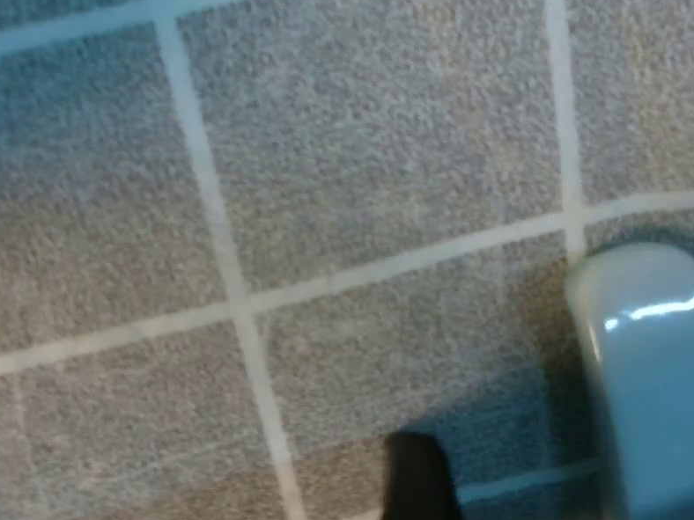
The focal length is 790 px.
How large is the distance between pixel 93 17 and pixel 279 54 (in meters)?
0.022

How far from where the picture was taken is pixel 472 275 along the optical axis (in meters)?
0.109

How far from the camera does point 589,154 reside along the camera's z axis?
108mm

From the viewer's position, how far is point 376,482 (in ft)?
0.378

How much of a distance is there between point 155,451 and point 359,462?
0.029 m

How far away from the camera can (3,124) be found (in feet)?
0.302

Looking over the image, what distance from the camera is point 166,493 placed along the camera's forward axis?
0.358 feet

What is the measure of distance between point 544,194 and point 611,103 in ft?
0.046

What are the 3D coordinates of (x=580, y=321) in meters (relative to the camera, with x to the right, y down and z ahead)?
(0.031, 0.008, 0.109)

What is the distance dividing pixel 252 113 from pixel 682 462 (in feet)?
0.242

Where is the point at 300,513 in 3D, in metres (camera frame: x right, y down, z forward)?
(-0.007, 0.037, 0.114)

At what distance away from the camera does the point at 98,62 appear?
0.304ft

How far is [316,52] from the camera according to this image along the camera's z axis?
0.097m

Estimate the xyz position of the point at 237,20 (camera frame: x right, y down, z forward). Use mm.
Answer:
(-13, -28, 95)

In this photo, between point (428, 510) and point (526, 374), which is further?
point (526, 374)

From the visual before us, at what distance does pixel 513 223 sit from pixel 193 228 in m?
0.042

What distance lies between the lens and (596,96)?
106 millimetres

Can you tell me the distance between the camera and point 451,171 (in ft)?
0.344
